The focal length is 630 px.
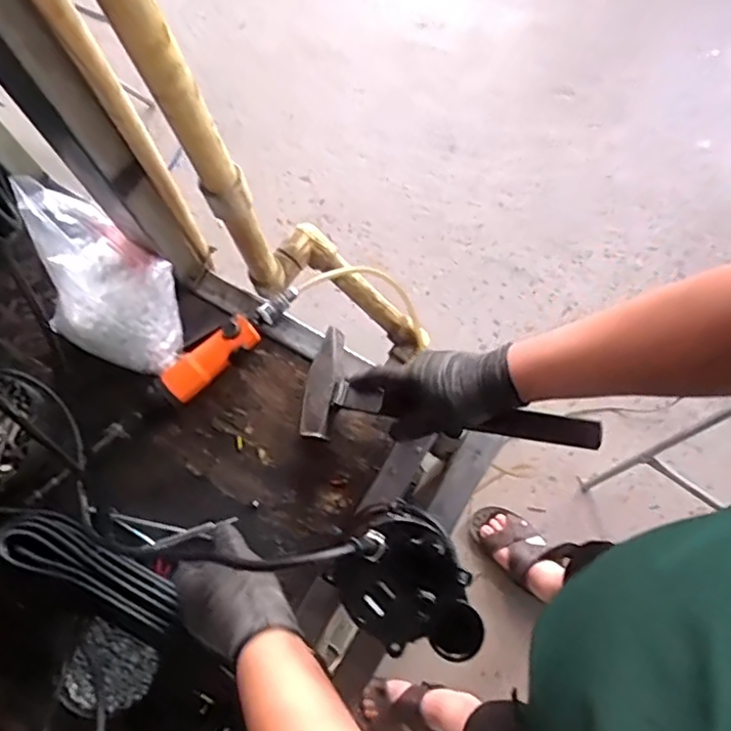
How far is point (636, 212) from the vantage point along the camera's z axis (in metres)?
1.679

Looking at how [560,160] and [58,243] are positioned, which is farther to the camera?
[560,160]

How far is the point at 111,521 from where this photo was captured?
2.234 ft

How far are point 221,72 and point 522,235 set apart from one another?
3.070 feet

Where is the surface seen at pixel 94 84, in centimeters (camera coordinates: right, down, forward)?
(-19.4, -20.2, 44.9)

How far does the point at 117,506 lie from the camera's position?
68.9 centimetres

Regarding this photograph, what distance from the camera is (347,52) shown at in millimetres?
1871

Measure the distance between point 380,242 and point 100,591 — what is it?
1.239 meters

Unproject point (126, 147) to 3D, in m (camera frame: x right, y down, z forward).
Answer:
(-0.205, -0.186, 0.536)

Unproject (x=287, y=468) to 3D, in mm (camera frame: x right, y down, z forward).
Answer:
(-88, 116, 705)

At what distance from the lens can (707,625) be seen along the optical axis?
0.341 m

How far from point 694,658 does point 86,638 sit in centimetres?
56.8

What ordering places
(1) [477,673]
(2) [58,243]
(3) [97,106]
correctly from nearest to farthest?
(3) [97,106], (2) [58,243], (1) [477,673]

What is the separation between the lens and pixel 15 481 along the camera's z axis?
690 mm

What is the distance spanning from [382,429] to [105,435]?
0.308m

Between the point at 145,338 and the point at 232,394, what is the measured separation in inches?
4.55

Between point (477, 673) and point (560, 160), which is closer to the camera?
point (477, 673)

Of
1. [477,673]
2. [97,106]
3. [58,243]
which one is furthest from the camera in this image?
[477,673]

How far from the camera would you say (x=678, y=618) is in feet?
1.161

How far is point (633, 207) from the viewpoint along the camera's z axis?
1.687 m

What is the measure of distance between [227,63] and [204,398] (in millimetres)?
1345

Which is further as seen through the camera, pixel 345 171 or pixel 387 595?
pixel 345 171

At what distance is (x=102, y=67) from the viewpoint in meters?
0.443
